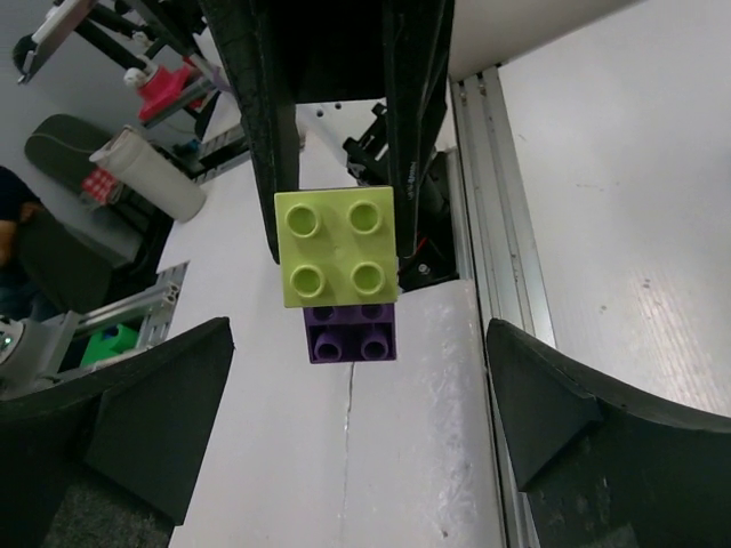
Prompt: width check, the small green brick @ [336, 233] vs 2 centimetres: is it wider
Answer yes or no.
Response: Yes

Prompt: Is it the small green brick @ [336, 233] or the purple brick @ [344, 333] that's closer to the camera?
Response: small green brick

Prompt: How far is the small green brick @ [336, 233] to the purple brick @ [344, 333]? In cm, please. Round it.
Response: 5

